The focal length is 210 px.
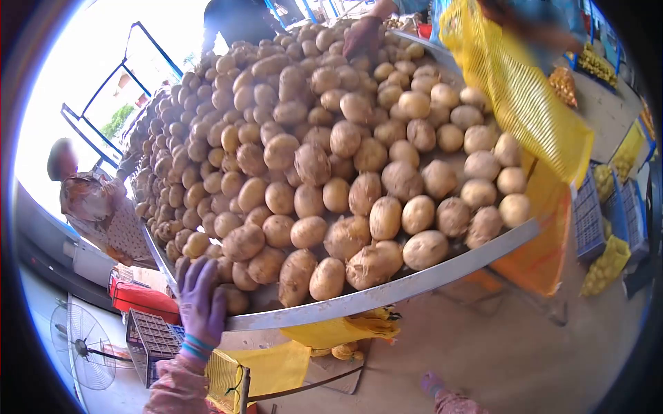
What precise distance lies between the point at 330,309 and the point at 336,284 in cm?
3.6

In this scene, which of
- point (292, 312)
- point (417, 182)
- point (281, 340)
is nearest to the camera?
point (292, 312)

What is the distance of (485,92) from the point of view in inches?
11.19

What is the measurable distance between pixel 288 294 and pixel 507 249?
30.7 cm

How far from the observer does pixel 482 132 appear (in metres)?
0.280

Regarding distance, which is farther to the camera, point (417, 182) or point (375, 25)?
point (375, 25)

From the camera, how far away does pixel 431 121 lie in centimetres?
33.1

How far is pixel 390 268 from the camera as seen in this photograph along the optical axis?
263 mm

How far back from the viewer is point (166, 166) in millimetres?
428

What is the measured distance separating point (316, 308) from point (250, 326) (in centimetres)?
11.7

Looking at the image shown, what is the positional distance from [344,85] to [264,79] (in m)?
0.195

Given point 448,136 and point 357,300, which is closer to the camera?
point 357,300

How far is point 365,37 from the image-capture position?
1.320ft

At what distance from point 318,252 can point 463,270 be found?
216mm

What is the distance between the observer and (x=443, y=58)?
409 mm

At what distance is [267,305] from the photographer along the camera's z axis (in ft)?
1.067

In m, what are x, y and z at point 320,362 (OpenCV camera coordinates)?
(-0.093, 0.768, 0.854)

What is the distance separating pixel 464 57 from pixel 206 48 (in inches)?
58.41

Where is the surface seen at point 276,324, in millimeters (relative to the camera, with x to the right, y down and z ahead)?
(-87, 160, 252)

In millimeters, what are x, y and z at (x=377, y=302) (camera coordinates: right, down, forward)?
(44, 109, 228)

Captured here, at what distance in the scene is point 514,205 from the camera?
0.723ft

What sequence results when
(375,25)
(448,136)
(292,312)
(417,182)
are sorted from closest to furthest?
(292,312)
(417,182)
(448,136)
(375,25)

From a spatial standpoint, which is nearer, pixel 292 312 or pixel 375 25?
pixel 292 312
